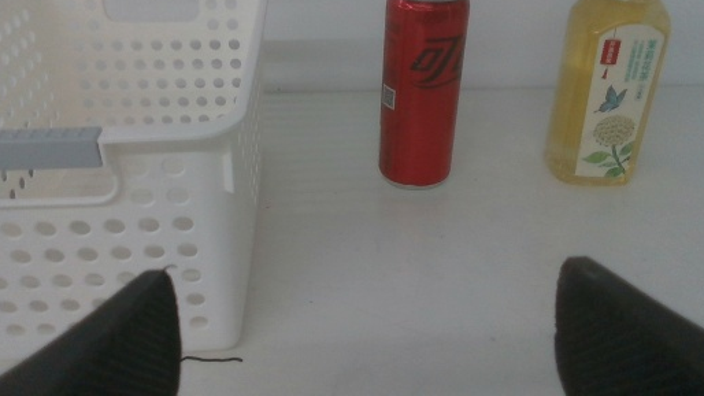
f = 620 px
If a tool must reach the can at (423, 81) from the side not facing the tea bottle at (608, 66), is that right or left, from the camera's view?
Left.
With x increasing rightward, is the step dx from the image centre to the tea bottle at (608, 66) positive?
Yes.
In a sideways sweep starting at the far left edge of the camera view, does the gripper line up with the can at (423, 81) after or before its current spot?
After.
